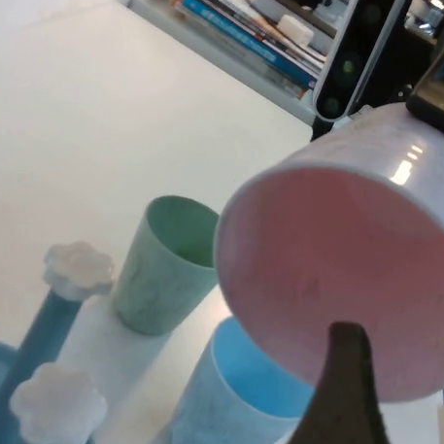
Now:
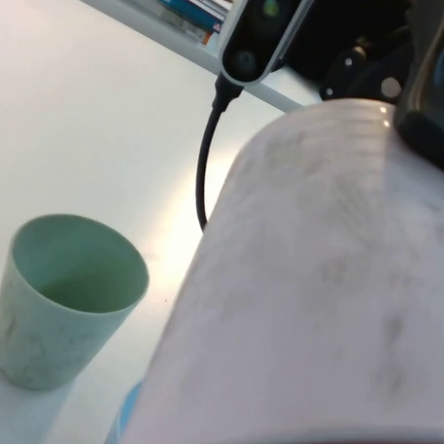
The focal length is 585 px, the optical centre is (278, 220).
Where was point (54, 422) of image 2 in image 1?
[155, 360]
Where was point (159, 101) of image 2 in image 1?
[257, 138]
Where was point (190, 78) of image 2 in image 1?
[285, 122]
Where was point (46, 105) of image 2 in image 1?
[166, 130]
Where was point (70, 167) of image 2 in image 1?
[181, 179]
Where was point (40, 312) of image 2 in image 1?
[160, 259]
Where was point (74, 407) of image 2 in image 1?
[170, 353]
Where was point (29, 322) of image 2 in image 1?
[151, 267]
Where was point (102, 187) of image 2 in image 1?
[205, 197]
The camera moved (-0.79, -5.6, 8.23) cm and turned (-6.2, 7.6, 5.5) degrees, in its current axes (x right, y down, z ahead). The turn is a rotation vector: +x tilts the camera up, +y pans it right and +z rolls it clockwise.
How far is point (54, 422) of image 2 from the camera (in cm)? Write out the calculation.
Match in image 1: (155, 360)
Lens distortion: small
Without the rotation = (155, 360) rotated by (6.2, -7.6, -5.5) degrees = (86, 313)
Shift in y = 313 − 422 = -109 px
Pixels from centre = 313 − 220 = 93 px
Depth = (focal length × move down − pixels from centre × move ahead) ÷ shift = (585 × (-5.6) − 93 × 8.23) ÷ (-109) = (-3276 − 765.39) ÷ (-109) = -4041.39 ÷ (-109) = 37.1 cm
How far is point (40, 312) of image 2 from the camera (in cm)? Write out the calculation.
Match in image 1: (160, 259)
Lens distortion: small
Without the rotation = (160, 259) rotated by (6.2, -7.6, -5.5) degrees = (78, 211)
Shift in y = 211 − 312 = -101 px
Pixels from centre = 211 − 220 = -9 px
Depth = (focal length × move down − pixels from centre × move ahead) ÷ shift = (585 × (-5.6) − (-9) × 8.23) ÷ (-101) = (-3276 − (-74.07)) ÷ (-101) = -3201.93 ÷ (-101) = 31.7 cm
